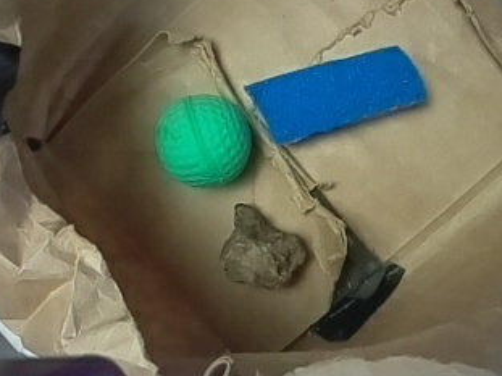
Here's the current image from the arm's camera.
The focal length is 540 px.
1. Which border of the frame, left or right, lies furthest from the flat blue strip?
left
2. Turn this picture upside down. Is the green ball then on the left or right of the flat blue strip?
right
